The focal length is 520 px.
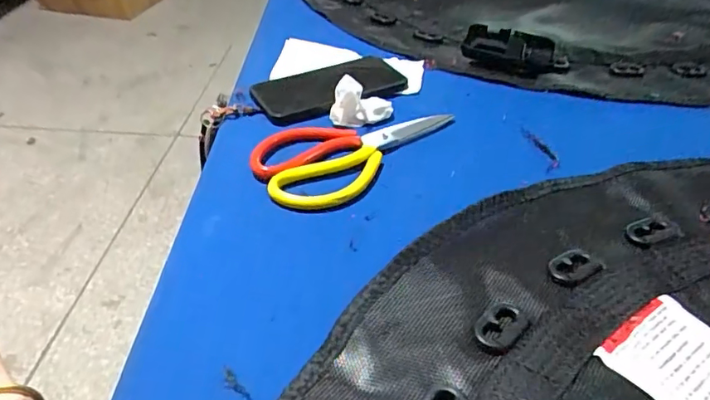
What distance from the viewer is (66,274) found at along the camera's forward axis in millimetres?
1353

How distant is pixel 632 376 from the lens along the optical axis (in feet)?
1.011

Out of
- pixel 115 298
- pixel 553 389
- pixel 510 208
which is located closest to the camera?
pixel 553 389

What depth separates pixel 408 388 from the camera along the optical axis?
11.74 inches

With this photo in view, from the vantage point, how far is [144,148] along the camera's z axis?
73.51 inches

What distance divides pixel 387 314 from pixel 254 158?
0.663ft

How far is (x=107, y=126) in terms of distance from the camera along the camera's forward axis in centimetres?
191.2

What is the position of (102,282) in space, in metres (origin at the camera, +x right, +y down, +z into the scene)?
(-0.648, 0.212, 1.325)

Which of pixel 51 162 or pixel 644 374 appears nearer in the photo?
pixel 644 374

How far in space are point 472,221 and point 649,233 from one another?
14.4 centimetres

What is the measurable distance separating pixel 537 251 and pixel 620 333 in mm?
81

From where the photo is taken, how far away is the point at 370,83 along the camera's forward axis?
0.569 m

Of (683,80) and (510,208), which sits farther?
(683,80)

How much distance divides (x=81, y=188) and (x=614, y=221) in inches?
67.46

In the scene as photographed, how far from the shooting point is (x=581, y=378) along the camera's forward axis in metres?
0.309

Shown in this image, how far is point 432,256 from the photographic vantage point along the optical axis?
0.372m

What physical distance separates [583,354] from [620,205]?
0.168 metres

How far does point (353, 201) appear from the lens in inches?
17.10

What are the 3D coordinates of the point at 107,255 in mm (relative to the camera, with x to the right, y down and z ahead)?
(-672, 150, 1401)

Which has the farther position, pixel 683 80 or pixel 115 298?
pixel 115 298

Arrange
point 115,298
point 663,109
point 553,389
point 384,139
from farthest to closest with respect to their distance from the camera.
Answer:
1. point 115,298
2. point 663,109
3. point 384,139
4. point 553,389

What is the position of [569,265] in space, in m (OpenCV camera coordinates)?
(0.157, 0.048, 0.378)

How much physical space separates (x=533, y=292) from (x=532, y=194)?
104 millimetres
